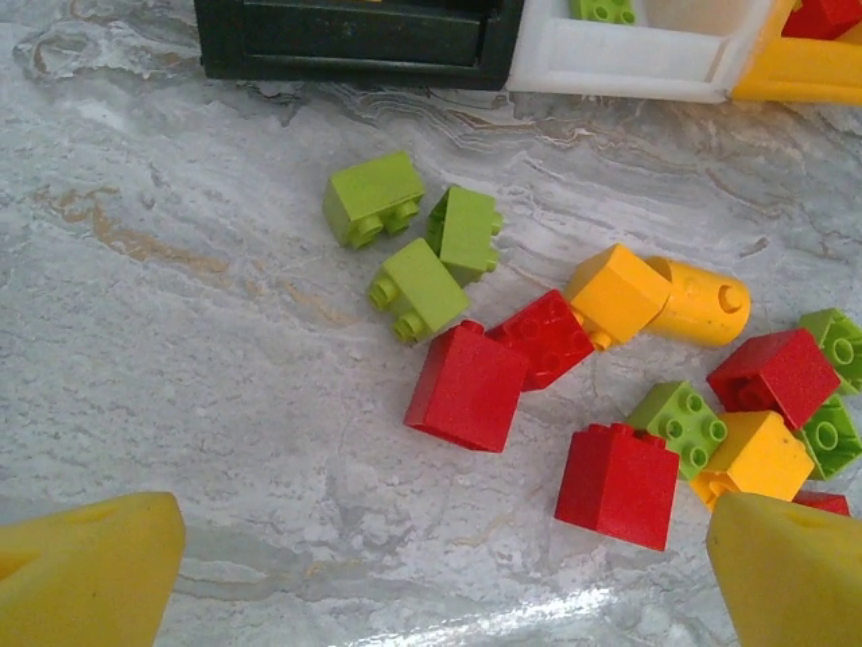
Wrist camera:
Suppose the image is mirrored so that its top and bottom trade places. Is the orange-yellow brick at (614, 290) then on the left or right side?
right
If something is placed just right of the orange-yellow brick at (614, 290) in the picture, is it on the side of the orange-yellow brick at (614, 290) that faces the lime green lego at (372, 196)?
no
